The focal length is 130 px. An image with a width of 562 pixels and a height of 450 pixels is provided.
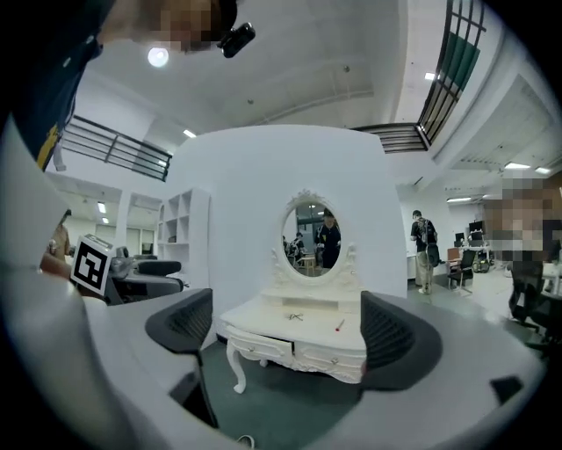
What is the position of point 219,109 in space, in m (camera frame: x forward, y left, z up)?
(3.548, 2.272, 4.160)

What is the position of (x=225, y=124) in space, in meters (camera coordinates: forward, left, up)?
(4.206, 2.296, 3.995)

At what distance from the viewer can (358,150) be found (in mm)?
912

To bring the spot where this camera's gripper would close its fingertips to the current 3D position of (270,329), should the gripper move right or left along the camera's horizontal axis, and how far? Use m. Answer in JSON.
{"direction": "left", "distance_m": 0.066}

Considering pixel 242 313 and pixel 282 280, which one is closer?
pixel 242 313

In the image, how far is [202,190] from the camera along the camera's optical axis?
4.920ft

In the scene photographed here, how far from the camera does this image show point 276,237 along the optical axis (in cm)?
108.9

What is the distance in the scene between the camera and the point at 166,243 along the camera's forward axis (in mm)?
1515

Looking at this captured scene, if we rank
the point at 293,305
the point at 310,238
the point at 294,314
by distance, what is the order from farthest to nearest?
the point at 310,238, the point at 293,305, the point at 294,314

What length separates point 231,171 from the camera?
4.860 feet

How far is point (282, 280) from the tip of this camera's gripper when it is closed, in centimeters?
98.9

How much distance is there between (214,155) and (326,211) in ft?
5.954

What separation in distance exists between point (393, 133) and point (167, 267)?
156.64 inches

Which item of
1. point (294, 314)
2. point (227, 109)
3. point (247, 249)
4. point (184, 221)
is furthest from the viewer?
point (227, 109)

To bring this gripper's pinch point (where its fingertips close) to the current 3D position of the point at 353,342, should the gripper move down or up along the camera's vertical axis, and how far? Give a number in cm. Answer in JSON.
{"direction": "down", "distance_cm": 44.4}

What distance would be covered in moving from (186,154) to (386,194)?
134.59 inches

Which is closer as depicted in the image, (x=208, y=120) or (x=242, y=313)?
(x=242, y=313)

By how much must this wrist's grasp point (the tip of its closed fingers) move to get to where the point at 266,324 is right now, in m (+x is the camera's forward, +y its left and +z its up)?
(0.524, 0.089, -0.487)

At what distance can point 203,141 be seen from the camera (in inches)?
78.34

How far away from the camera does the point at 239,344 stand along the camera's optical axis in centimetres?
59.9

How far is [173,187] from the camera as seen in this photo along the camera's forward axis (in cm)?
228.7

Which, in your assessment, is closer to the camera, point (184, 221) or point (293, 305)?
point (293, 305)

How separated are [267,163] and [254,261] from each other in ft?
3.153

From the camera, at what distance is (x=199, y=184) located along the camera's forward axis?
1.782 m

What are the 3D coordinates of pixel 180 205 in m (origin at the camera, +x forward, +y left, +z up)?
(1.464, 1.344, 0.276)

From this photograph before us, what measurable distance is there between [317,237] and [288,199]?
0.401m

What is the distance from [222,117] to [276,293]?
19.533 feet
